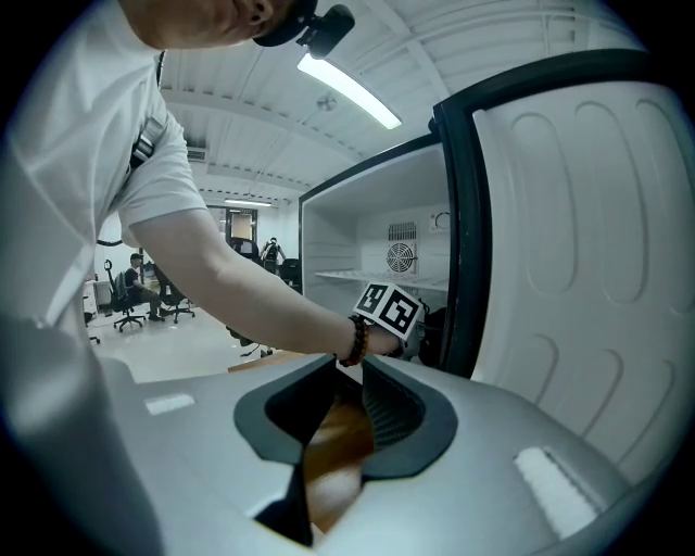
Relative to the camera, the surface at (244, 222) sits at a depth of 390.2 centimetres.
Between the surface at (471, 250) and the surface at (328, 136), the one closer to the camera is the surface at (471, 250).
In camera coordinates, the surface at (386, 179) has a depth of 27.4 centimetres.
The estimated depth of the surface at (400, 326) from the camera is 23.0 centimetres.
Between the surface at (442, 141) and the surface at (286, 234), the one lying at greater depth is the surface at (286, 234).
